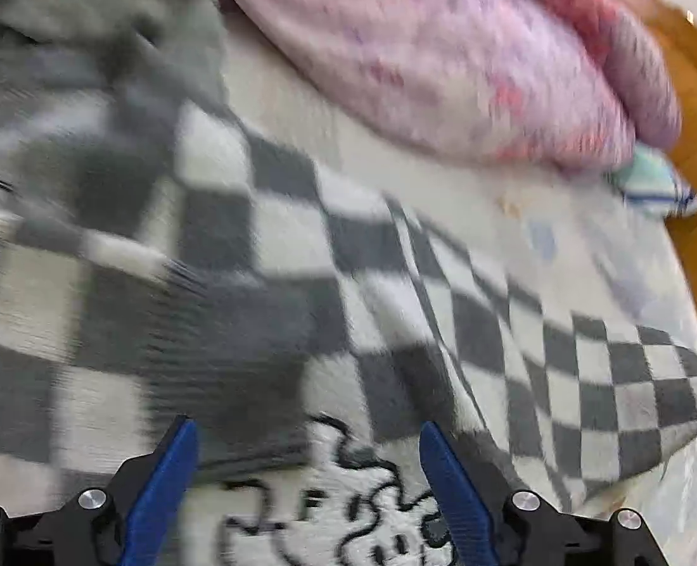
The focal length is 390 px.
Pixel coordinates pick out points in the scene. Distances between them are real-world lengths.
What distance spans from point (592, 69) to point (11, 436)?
673 mm

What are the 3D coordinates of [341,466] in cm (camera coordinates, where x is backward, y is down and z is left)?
(-16.9, 8.6, 0.2)

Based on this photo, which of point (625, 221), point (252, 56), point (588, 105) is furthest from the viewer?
point (625, 221)

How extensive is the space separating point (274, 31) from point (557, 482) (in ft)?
1.383

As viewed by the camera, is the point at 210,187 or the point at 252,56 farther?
the point at 252,56

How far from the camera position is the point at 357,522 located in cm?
16.1

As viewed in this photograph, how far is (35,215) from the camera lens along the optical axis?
0.128 metres

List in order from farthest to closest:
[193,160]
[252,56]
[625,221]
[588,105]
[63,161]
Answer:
[625,221], [588,105], [252,56], [193,160], [63,161]

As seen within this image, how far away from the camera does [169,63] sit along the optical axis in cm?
21.3

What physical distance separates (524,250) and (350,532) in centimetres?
28.4

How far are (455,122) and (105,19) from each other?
0.306 meters

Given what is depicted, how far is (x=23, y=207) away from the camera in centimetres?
12.5

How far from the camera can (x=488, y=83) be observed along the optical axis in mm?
320

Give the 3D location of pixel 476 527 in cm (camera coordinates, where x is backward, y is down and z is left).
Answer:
(-7.3, 5.4, -3.1)

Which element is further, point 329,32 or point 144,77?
point 329,32

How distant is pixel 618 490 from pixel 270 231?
37.3 cm

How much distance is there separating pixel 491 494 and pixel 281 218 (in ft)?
0.522

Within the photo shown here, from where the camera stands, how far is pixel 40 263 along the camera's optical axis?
124 millimetres

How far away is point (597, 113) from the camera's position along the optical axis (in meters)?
0.401

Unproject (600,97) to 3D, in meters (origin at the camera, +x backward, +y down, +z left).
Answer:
(-0.406, -0.259, -0.347)

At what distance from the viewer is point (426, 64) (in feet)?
0.997

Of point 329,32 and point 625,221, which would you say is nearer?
point 329,32

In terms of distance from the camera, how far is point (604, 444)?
273 mm
